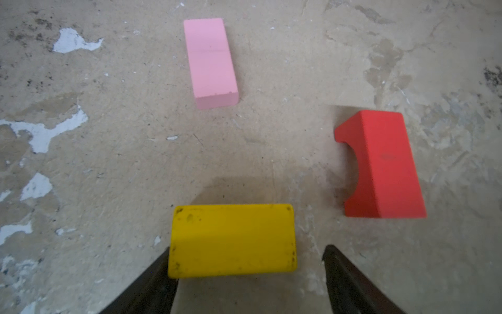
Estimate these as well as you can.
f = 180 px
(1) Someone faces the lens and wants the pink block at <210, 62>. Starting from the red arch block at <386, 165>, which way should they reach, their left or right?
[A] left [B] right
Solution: [B] right
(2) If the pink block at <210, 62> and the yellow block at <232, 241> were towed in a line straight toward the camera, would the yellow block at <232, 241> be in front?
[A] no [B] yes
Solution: [B] yes
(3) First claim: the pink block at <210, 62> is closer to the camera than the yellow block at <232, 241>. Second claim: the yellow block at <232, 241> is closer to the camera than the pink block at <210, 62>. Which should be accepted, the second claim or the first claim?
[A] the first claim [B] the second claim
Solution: [B] the second claim
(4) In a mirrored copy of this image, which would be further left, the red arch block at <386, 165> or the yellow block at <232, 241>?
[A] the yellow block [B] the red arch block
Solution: [B] the red arch block
